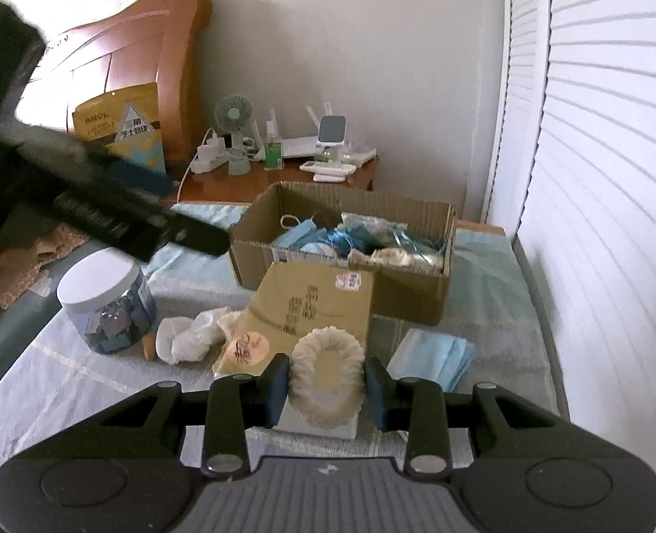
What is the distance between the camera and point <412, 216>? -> Close to 402 mm.
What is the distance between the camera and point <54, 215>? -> I'd estimate 106 mm.
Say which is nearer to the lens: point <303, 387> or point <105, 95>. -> Point <303, 387>, by the look of it.
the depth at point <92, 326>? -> Around 278 mm.
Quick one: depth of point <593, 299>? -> About 233 mm.
